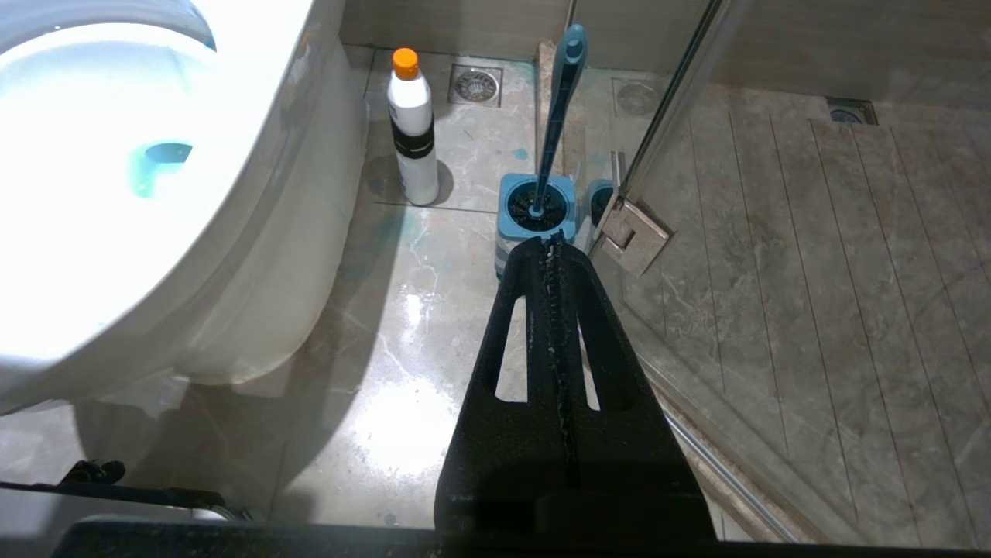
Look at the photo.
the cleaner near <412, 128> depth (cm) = 68.1
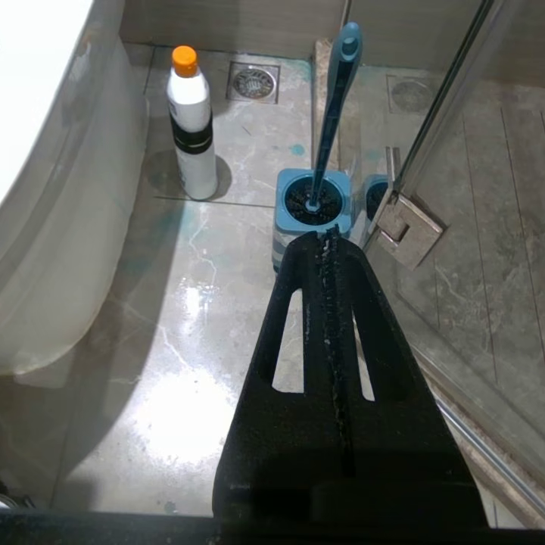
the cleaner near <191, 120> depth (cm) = 67.3
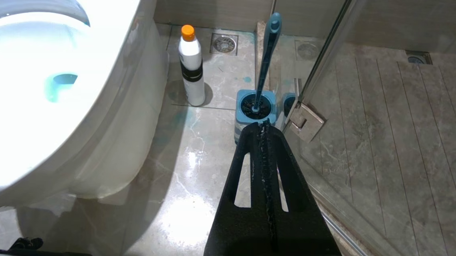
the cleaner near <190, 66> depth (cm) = 68.1
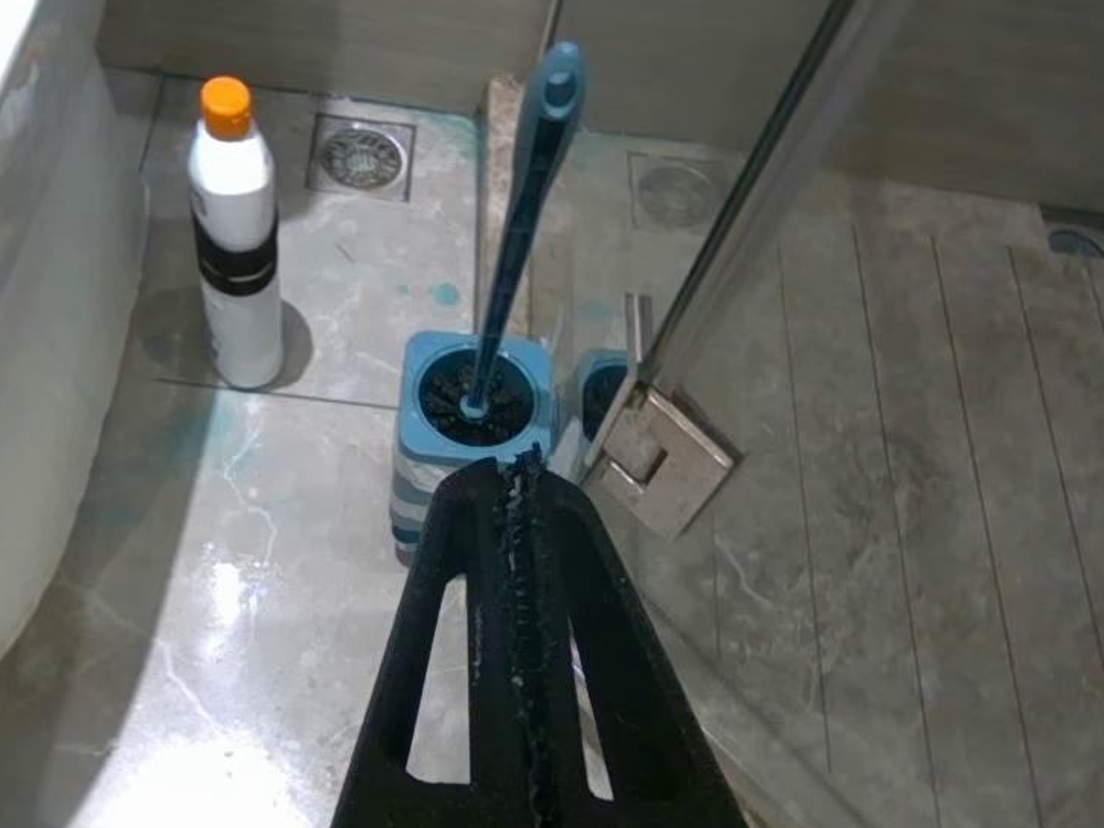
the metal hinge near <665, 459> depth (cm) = 49.6
